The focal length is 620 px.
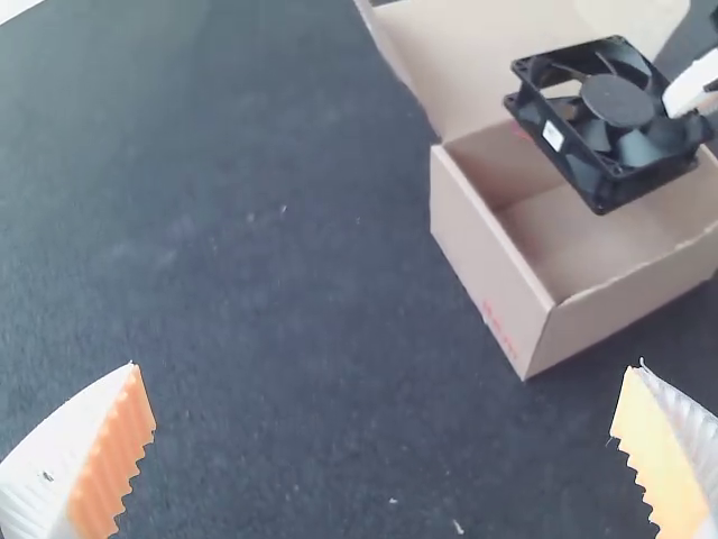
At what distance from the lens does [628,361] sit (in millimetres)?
374

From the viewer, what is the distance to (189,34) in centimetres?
59.1

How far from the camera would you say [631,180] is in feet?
0.881

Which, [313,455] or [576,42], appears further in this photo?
[576,42]

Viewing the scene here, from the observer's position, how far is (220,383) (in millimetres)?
377

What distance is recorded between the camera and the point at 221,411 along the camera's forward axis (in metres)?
0.367

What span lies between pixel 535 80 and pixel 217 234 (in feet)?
0.851

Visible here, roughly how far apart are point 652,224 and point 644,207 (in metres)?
0.016

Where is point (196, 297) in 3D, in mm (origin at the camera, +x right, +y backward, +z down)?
(-132, -412, 11)

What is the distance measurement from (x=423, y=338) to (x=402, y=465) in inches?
3.32

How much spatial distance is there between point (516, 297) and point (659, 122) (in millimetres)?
122

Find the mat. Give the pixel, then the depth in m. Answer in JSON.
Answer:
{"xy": [226, 225], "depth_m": 0.444}

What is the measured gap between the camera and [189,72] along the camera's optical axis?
55.1 cm

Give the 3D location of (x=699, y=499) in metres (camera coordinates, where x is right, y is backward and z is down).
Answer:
(0.053, -0.087, 0.037)

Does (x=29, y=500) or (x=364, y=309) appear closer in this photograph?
(x=29, y=500)

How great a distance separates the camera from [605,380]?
36.8 cm

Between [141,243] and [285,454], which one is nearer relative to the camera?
[285,454]

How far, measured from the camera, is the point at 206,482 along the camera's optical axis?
0.342m
